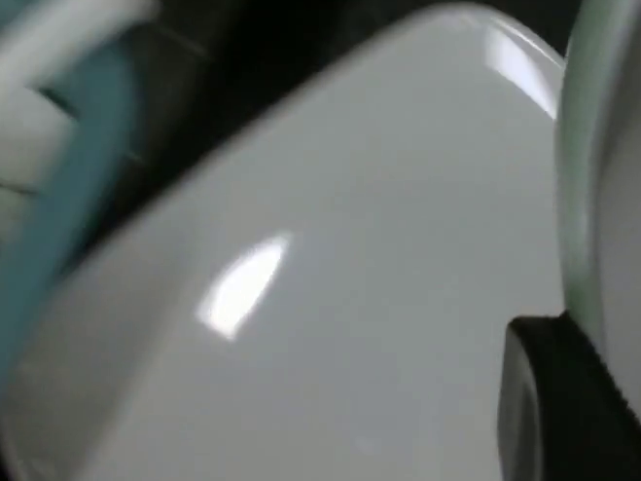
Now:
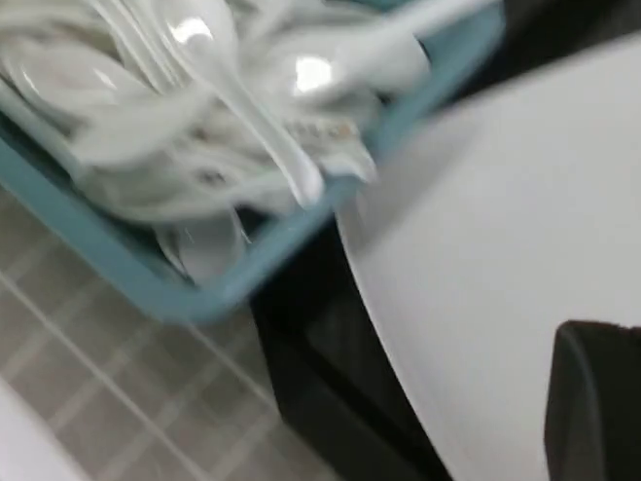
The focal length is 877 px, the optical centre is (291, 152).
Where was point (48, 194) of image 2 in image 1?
out of view
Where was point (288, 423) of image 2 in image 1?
out of view
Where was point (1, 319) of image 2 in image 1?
out of view
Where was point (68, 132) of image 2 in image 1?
out of view
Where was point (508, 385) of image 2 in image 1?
out of view
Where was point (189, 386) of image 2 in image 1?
out of view
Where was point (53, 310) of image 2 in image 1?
out of view
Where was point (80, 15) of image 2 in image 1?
out of view
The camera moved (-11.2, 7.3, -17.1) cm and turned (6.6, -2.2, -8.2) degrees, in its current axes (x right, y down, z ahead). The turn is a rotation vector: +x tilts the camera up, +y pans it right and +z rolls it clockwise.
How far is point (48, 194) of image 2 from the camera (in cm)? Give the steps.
Match in image 1: out of view, so can't triangulate
Depth by eye ~ 39.8 cm
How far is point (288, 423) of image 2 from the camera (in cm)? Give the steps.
Match in image 1: out of view, so can't triangulate
Depth by eye ~ 42.5 cm
